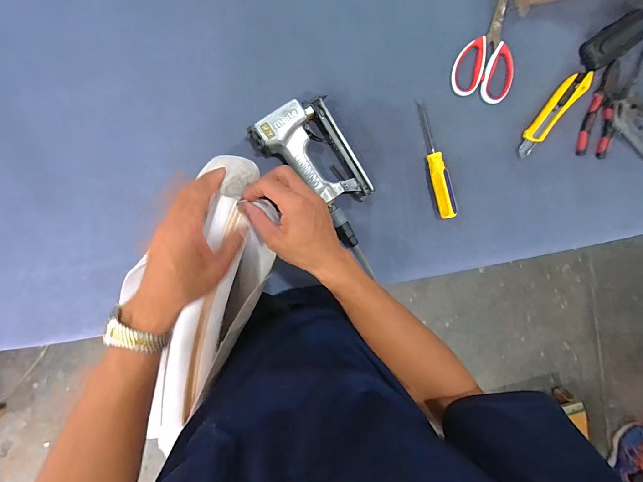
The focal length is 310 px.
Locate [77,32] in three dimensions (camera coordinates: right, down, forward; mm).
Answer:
(-371, -318, 483)

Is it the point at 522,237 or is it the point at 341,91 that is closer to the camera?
the point at 341,91

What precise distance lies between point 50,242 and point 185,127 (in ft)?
1.00

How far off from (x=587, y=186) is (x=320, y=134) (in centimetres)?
48.2

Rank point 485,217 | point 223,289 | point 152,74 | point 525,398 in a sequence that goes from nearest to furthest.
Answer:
point 525,398, point 223,289, point 152,74, point 485,217

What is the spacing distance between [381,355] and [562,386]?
1.50m

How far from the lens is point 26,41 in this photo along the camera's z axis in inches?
19.17

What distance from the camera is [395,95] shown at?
0.52m

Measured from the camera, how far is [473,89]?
518mm

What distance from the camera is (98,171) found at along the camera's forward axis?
52.6cm

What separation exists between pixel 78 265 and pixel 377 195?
0.54 metres

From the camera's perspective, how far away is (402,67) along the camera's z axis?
20.16 inches

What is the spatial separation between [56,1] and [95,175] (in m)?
0.26

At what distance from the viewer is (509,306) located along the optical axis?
4.441 ft

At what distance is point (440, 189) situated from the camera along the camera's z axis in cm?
52.3

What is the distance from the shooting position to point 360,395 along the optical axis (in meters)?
0.30

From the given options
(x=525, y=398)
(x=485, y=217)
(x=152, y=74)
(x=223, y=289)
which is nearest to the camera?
(x=525, y=398)

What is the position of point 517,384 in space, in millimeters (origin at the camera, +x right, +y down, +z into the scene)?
(875, 638, 1375)

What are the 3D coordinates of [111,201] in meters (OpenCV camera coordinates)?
(-0.354, -0.067, 0.536)

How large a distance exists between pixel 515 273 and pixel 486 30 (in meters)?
1.09

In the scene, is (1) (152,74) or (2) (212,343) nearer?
(2) (212,343)

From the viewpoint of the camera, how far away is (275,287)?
1.825 feet

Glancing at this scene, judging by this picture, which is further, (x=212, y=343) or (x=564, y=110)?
(x=564, y=110)
